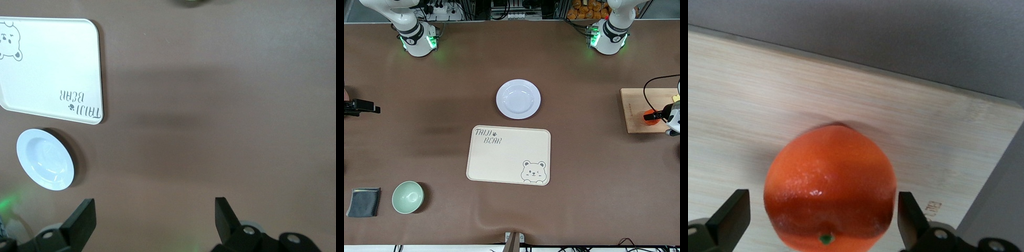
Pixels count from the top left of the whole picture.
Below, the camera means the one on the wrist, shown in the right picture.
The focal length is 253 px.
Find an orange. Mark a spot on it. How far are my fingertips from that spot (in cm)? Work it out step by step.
Where the fingertips would meet: pixel (824, 205), depth ≈ 16.4 cm
Orange: pixel (830, 192), depth ≈ 12.1 cm
Ahead = object depth − fingertip depth = 12.1 − 16.4 = -4.3 cm
Right of the fingertips ≈ 0.6 cm
Down from the fingertips ≈ -2.2 cm
Total distance = √(ahead² + right² + down²) = √((-4.3)² + 0.6² + (-2.2)²) = 4.9 cm
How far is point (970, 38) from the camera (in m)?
0.149
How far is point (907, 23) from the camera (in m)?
0.147
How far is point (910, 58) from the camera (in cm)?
15.6
